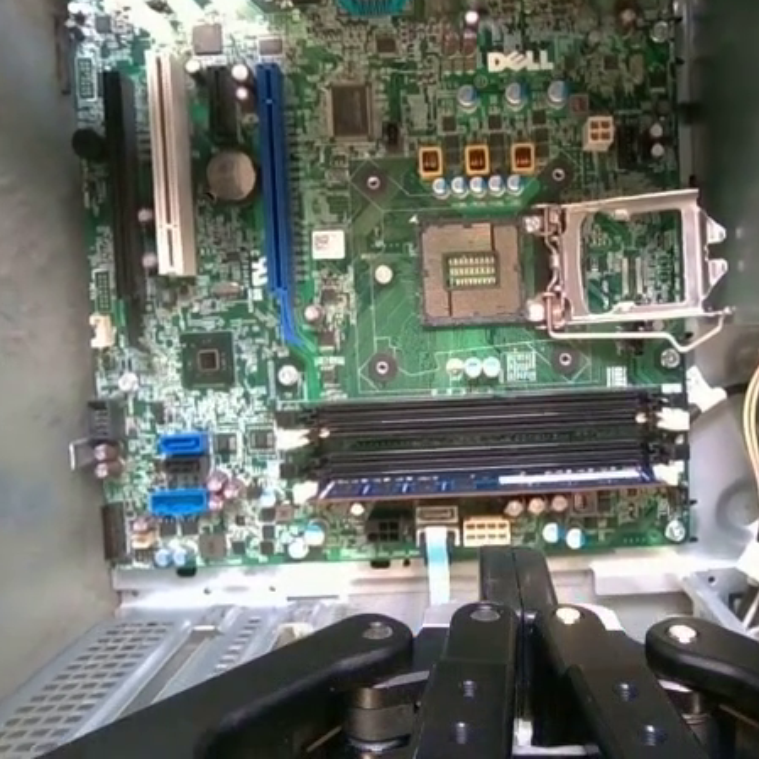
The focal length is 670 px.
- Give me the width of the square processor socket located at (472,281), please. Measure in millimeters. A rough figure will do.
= 40
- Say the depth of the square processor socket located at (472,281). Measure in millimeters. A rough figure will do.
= 272
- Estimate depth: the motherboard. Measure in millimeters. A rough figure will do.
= 272
